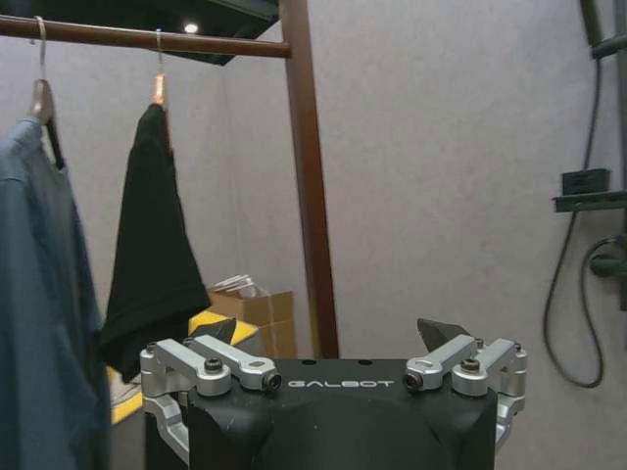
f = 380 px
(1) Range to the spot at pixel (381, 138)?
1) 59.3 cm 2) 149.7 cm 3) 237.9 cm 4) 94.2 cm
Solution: 2)
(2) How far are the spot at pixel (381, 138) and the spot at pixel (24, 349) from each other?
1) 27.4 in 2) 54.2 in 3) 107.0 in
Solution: 2)
